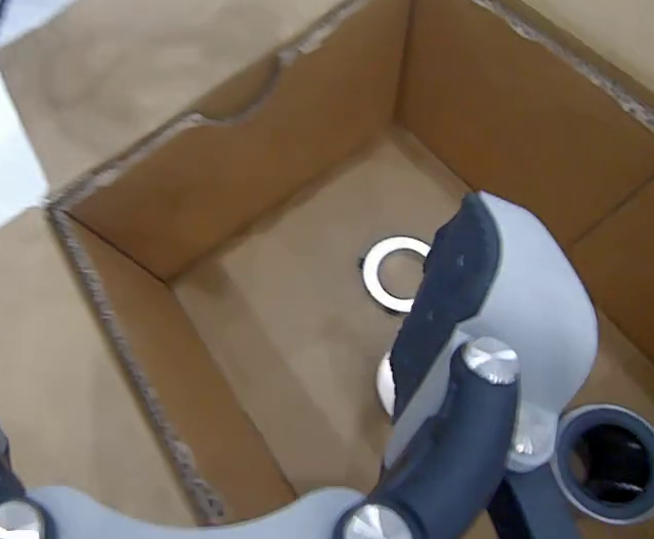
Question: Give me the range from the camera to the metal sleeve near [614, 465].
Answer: 29.8 cm.

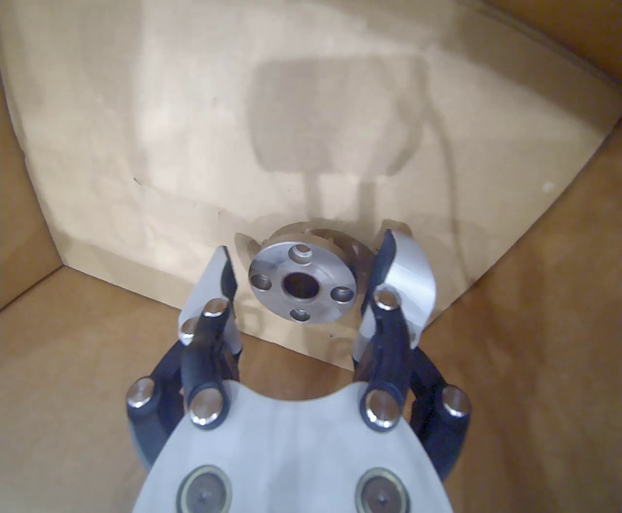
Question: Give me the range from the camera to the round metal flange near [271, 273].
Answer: 11.1 cm.

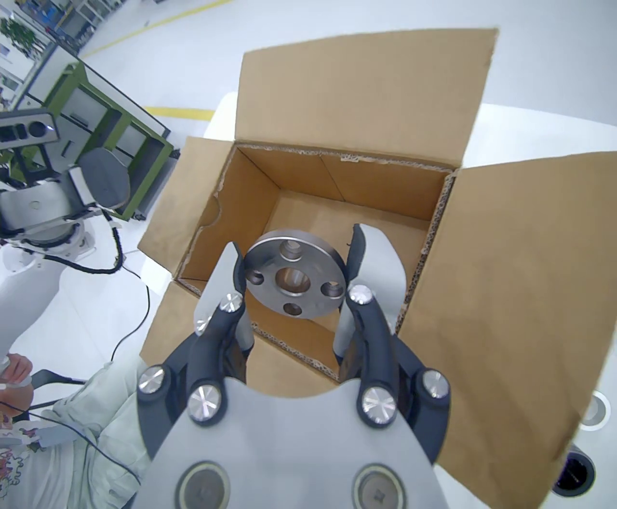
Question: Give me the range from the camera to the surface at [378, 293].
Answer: 8.4 cm.

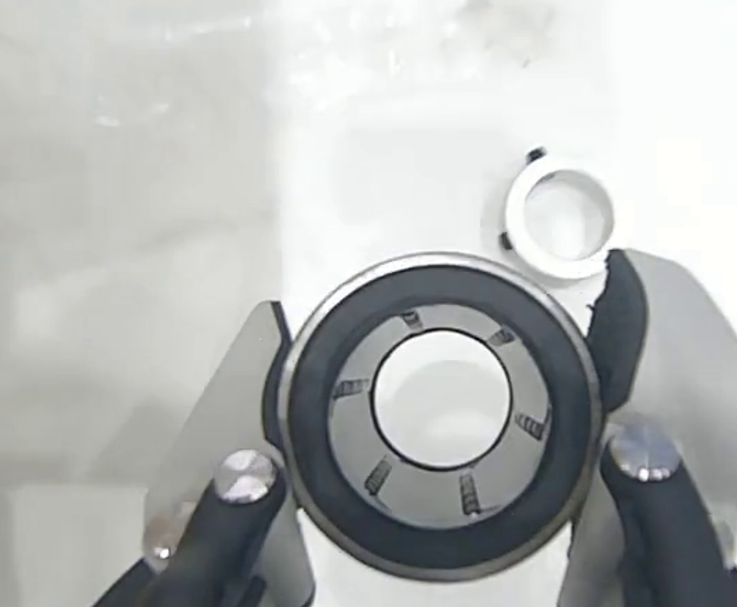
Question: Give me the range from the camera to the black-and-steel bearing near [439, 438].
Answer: 25.3 cm.

